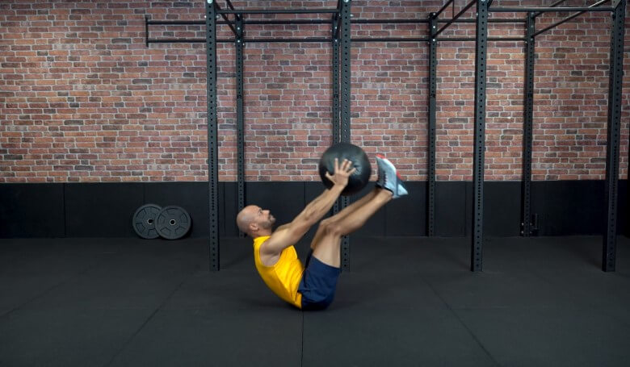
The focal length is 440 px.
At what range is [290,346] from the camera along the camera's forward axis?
8.79 feet

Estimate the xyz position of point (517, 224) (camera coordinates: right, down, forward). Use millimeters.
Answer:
(2709, 552, 5957)

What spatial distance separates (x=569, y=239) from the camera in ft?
18.6

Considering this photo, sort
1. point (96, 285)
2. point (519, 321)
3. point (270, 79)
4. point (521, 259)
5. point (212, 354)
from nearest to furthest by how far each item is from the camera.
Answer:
point (212, 354), point (519, 321), point (96, 285), point (521, 259), point (270, 79)

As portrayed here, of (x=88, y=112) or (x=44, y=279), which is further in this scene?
(x=88, y=112)

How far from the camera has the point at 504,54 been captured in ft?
19.1

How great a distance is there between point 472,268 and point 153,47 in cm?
476

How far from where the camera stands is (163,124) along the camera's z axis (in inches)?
234

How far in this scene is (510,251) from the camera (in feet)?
16.9

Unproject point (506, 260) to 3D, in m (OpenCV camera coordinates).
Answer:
(2.05, 0.82, 4.75)

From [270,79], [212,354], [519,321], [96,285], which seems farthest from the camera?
[270,79]

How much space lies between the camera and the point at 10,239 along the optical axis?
596 centimetres

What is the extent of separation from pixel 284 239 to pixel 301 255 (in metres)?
2.15

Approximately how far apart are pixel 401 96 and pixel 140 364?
180 inches

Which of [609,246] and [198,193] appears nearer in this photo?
[609,246]

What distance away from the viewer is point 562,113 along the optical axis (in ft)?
19.3

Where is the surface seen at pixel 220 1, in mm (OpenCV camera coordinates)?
(-1241, -2386, 5816)

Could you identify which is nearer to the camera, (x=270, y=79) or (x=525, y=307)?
(x=525, y=307)

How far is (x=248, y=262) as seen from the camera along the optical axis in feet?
15.5

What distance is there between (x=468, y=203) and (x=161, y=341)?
4.43m

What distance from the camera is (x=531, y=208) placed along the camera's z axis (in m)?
5.92

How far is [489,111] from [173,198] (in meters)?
4.39

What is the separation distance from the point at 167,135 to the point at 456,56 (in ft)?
13.0
